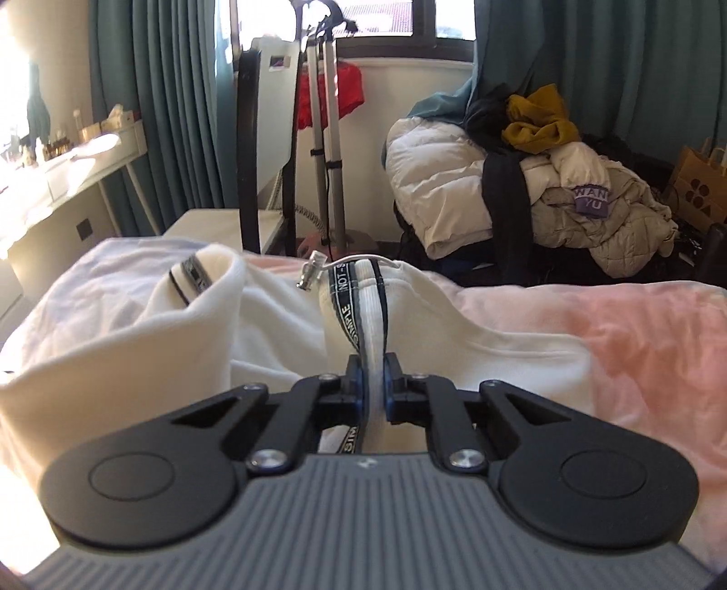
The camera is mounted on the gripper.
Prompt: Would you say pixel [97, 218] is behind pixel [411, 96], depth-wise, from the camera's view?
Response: yep

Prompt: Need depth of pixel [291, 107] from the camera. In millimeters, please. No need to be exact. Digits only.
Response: 792

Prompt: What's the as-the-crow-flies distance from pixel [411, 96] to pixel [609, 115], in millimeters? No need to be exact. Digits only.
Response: 801

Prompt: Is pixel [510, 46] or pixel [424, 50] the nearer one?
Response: pixel [510, 46]

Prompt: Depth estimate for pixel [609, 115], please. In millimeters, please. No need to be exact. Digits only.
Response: 945

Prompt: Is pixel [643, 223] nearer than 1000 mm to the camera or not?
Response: yep

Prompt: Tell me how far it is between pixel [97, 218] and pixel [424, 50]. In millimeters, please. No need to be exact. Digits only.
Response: 1752

